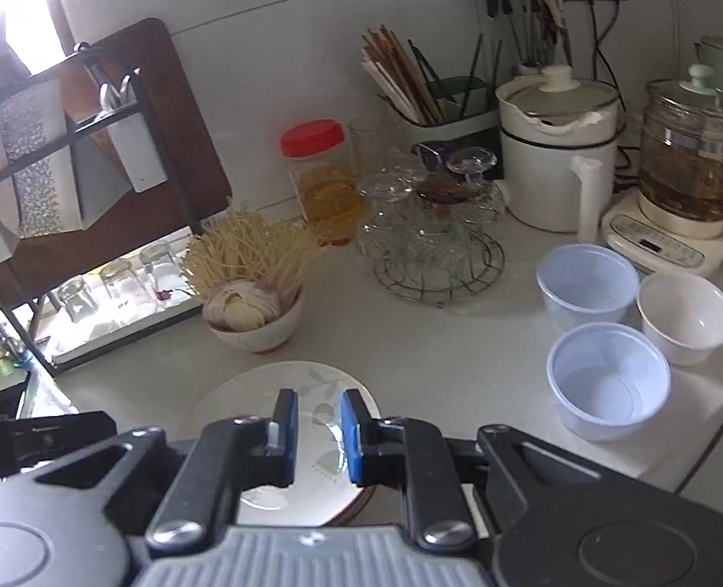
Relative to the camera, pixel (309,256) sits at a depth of 505 millimetres.
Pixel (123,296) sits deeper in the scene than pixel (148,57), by 110 millimetres.
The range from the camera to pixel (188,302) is 592 millimetres.
